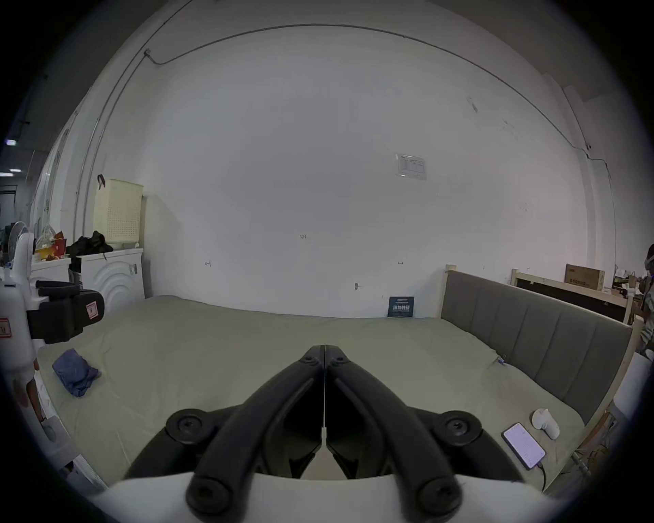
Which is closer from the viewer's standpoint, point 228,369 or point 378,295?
point 228,369

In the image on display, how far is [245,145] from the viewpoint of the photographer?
105.6 cm

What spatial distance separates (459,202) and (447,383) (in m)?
1.158

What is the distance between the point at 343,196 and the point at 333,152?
30.0 centimetres

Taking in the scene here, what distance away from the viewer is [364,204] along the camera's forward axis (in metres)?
1.109

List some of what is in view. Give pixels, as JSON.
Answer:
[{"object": "phone", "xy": [524, 445]}]

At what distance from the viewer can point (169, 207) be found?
1.085m

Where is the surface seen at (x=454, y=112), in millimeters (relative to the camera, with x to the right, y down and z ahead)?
(1024, -1205, 1023)

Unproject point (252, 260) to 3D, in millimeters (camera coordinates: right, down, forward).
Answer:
(-454, -8, 1128)

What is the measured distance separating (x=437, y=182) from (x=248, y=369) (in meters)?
1.452

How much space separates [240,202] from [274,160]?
334 millimetres

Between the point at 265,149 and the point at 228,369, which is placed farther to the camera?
the point at 265,149

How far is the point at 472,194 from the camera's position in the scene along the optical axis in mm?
1101

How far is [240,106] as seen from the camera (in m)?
1.014

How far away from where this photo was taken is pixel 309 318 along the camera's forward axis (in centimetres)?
106.8

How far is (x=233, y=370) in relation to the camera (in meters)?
0.527

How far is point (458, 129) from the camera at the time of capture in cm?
104.4

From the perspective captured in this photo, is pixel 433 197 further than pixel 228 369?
Yes
